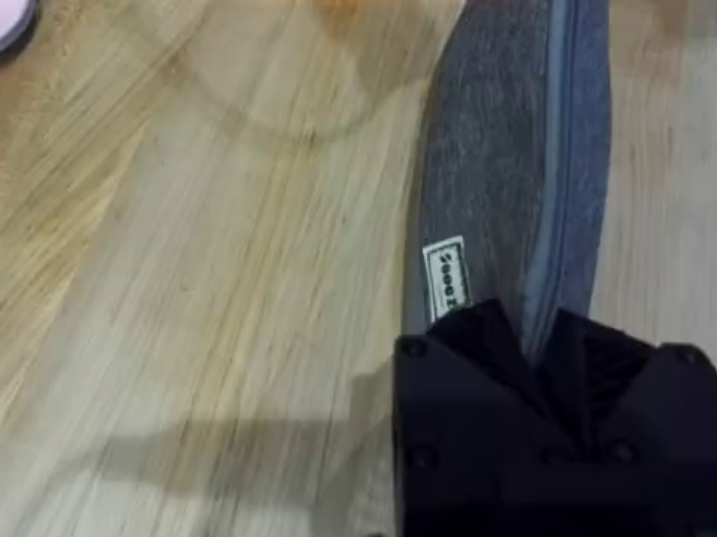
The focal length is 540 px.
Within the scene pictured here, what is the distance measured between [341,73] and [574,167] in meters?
0.161

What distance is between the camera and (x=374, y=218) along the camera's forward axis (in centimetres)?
27.5

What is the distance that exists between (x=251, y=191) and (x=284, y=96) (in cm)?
5.9

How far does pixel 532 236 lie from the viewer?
0.184m

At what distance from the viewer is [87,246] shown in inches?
10.37

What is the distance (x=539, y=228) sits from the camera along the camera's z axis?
18.3 cm

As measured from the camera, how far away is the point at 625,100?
306 mm

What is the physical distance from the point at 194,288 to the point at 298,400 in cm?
7.2

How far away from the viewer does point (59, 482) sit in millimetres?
230

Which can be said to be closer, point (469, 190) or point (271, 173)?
point (469, 190)

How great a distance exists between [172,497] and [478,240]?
16.4 cm

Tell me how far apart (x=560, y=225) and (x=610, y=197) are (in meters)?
0.124

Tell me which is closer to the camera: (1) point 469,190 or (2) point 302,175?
(1) point 469,190

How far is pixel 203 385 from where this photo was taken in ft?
0.803

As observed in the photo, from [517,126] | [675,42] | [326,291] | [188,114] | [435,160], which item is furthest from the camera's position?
[675,42]

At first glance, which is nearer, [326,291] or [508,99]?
[508,99]

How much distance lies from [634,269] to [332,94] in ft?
0.602

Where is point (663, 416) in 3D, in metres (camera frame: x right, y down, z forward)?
(0.068, 0.033, 0.118)

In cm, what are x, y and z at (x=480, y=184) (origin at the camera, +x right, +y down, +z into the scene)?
(4.8, -3.3, 21.1)

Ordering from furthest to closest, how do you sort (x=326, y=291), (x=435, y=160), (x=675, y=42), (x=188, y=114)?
(x=675, y=42) > (x=188, y=114) > (x=326, y=291) > (x=435, y=160)

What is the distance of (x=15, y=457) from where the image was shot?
232 millimetres

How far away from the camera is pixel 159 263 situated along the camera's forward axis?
0.262 m

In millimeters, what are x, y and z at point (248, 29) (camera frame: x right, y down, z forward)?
(-61, -134, 309)
